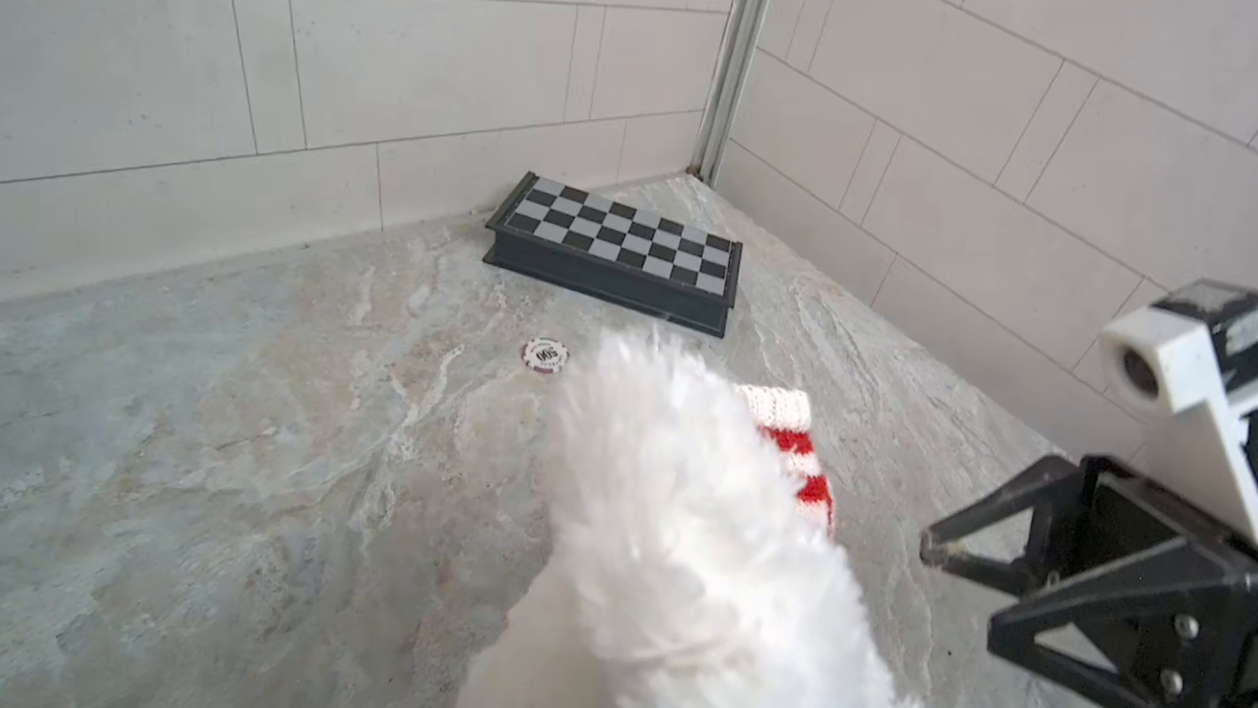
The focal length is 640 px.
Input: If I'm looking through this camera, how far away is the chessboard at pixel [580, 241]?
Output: About 0.638 metres
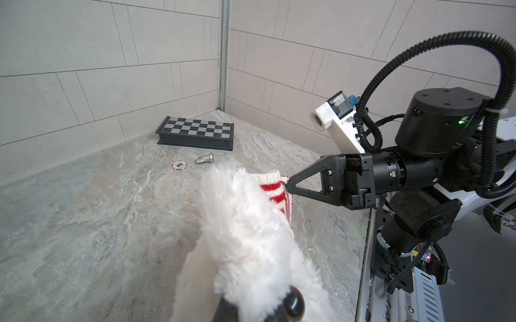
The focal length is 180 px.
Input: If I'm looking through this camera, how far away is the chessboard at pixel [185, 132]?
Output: About 0.599 metres
